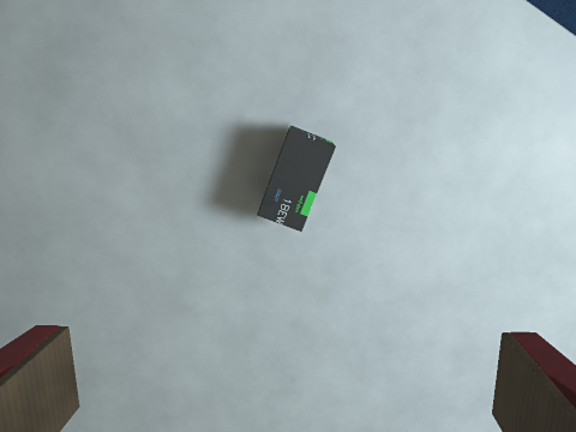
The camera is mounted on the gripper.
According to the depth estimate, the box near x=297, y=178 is 37.9cm from the camera.
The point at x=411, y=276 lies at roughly 45.4cm from the camera.
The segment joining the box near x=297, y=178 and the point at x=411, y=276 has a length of 17.1cm.
